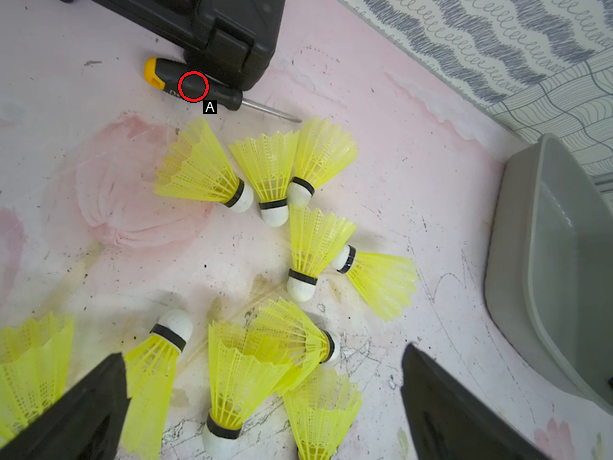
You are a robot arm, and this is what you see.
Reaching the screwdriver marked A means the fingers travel 0.062 meters left, 0.064 meters up and 0.205 meters forward.
